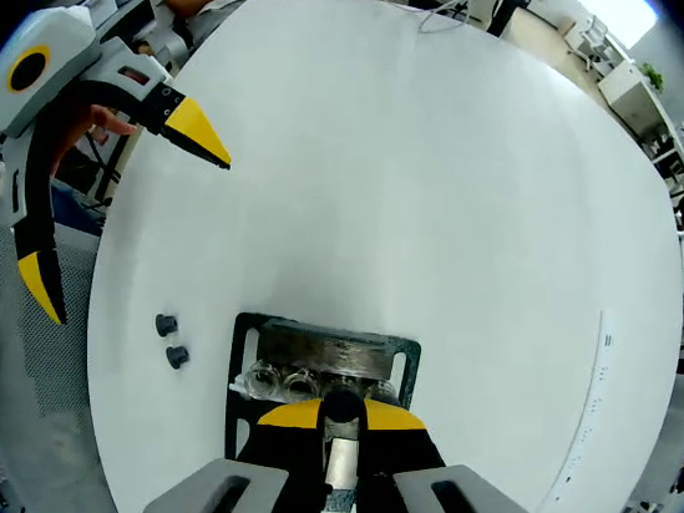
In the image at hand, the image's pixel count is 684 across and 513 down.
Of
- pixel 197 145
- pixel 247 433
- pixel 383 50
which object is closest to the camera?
pixel 197 145

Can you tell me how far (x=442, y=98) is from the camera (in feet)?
0.766

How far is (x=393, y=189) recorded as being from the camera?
20.6 cm

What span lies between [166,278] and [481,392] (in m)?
0.279

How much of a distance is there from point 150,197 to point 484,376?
337mm

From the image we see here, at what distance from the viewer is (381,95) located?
0.229 m

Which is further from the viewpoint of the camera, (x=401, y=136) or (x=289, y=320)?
(x=401, y=136)

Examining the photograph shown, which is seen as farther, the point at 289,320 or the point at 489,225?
the point at 489,225

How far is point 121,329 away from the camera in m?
0.173

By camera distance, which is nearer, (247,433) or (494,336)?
(247,433)

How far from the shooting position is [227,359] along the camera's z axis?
0.174 metres

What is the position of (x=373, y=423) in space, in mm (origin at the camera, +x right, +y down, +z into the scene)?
(11, 59, 80)

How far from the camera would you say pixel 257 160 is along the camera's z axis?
208 mm

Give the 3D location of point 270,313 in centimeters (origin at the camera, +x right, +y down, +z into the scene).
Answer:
(-5.1, 4.1, 18.3)

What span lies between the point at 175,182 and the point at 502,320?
31.3cm

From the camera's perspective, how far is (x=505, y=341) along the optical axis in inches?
7.26

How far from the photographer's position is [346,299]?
0.187 metres

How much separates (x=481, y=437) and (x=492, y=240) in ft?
0.570

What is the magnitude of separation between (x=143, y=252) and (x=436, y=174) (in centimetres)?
26.7

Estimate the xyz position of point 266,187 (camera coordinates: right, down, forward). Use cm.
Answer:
(-6.1, -5.7, 20.3)

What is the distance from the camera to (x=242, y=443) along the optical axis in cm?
15.7

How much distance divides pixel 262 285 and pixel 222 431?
126mm

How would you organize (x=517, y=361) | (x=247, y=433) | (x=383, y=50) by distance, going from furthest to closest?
(x=383, y=50), (x=517, y=361), (x=247, y=433)
